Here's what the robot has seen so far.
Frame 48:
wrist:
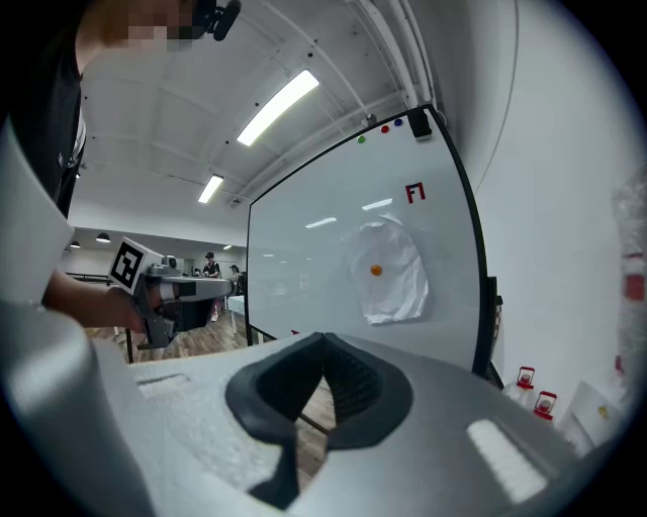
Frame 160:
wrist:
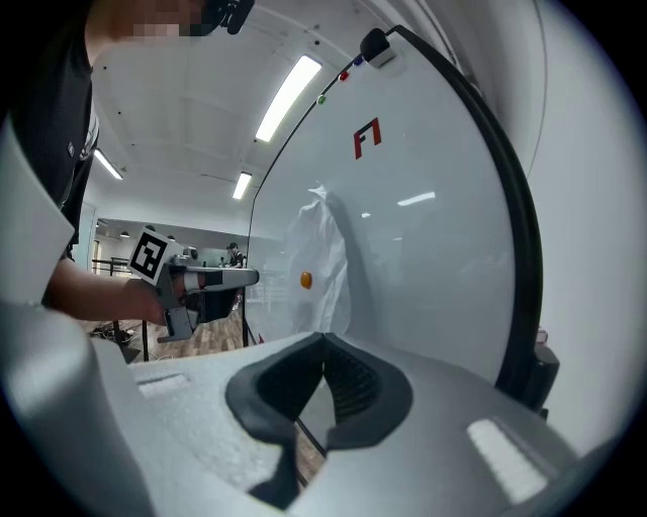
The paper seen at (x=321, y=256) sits twenty-three centimetres from the camera.
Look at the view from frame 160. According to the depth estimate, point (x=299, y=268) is thirty centimetres from the camera.
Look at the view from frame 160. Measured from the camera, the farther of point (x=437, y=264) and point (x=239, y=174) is point (x=239, y=174).
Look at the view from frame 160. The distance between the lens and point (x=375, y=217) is seventeen centimetres.
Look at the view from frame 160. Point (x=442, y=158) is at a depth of eleven centimetres.
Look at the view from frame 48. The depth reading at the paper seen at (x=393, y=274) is forty centimetres.
